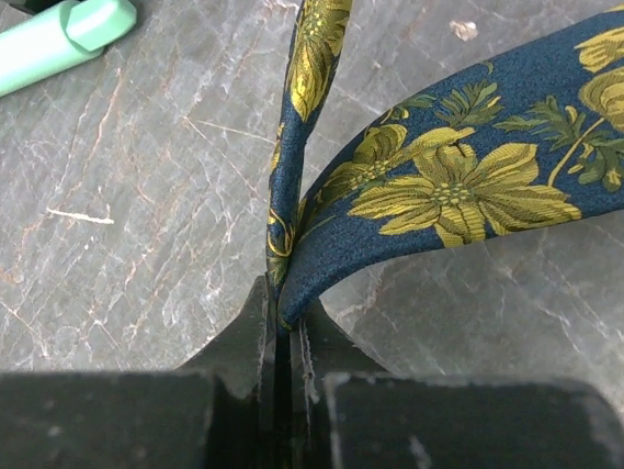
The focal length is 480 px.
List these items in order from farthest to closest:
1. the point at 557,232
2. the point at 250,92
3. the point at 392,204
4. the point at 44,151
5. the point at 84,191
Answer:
the point at 44,151 > the point at 84,191 > the point at 250,92 > the point at 557,232 > the point at 392,204

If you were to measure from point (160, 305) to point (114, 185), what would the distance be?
0.251 ft

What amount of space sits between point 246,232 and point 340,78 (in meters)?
0.077

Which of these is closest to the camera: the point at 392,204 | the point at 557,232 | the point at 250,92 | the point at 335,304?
the point at 392,204

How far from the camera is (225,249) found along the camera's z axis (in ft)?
0.718

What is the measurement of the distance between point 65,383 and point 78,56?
27.9 cm

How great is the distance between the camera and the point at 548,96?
13.5cm

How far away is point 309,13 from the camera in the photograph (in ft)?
0.357

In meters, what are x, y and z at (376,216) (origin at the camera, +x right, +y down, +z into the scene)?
(0.017, -0.005, 0.125)

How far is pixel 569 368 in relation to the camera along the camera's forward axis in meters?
0.148

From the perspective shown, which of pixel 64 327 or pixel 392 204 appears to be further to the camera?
pixel 64 327

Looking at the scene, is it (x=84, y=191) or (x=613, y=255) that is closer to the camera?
(x=613, y=255)

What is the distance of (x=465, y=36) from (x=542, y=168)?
0.067m

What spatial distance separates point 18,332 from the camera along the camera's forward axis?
307 millimetres

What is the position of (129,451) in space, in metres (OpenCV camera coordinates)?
(-0.012, 0.014, 0.030)

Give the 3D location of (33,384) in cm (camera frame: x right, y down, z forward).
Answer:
(-2.0, 1.1, 3.3)

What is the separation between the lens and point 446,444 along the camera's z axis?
1.23 inches

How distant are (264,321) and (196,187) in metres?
0.141

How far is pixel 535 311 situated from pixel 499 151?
0.182ft

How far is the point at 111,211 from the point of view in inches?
10.34

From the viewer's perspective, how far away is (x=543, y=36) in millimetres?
156

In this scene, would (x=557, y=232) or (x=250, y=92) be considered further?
(x=250, y=92)

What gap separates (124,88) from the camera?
0.263 meters
